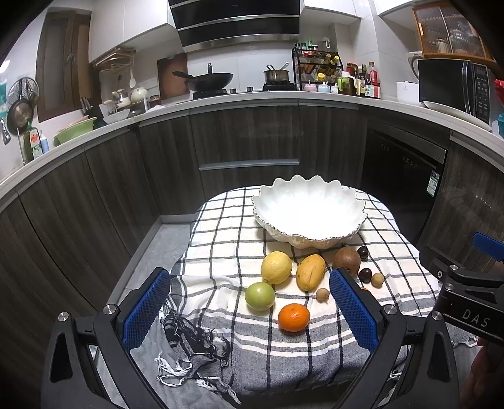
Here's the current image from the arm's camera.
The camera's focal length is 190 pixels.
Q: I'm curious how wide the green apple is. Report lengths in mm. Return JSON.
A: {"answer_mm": 46}
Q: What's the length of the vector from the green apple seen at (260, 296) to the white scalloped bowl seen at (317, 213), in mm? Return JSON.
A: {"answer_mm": 317}
